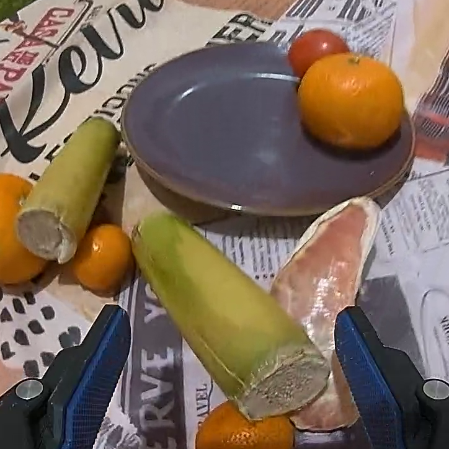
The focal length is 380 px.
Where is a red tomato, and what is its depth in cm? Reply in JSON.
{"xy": [311, 45], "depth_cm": 24.9}
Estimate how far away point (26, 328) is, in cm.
17.3
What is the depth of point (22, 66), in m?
0.335
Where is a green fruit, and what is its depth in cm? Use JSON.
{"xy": [257, 353], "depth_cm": 11.1}
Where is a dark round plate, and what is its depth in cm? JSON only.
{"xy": [211, 123], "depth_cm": 25.3}
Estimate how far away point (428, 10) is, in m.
0.320
